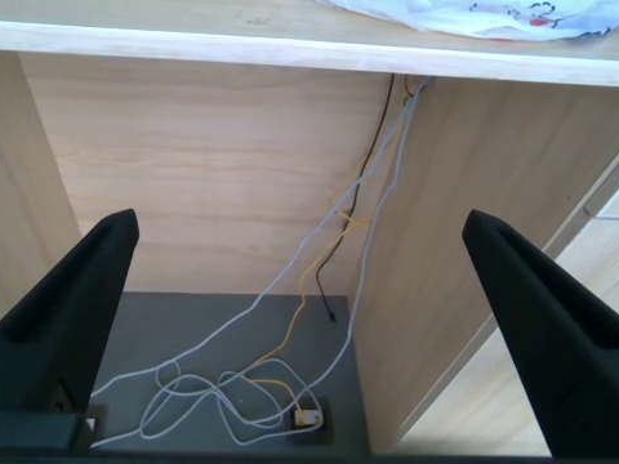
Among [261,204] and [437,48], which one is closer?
[437,48]

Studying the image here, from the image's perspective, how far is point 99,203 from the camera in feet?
3.31

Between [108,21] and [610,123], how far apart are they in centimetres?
44.5

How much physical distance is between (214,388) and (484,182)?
0.82m

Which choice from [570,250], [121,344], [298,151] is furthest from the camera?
[121,344]

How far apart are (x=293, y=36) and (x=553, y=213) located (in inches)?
14.61

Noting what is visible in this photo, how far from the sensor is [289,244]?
1164 millimetres

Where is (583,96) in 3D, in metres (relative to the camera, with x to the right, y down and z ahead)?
(0.278, -0.138, 0.477)

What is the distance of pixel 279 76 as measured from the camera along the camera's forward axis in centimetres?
84.0

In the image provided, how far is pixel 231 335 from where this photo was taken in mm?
1206

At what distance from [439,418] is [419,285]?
244mm

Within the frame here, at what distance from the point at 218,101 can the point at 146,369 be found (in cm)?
71.3

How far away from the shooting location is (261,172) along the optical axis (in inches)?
39.02

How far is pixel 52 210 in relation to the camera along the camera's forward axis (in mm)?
901

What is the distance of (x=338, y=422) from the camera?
110.6cm

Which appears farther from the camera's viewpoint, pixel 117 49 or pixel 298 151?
pixel 298 151

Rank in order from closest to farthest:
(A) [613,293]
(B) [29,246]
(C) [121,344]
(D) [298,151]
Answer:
(A) [613,293] < (B) [29,246] < (D) [298,151] < (C) [121,344]

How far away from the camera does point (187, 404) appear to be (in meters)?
1.08

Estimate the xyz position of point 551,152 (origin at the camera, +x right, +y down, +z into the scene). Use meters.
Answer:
(0.269, -0.088, 0.517)

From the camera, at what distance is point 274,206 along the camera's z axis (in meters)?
1.07

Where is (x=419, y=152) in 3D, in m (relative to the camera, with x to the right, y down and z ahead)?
(0.208, -0.147, 0.851)

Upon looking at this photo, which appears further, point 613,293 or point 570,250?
point 613,293

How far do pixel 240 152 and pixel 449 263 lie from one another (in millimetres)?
486
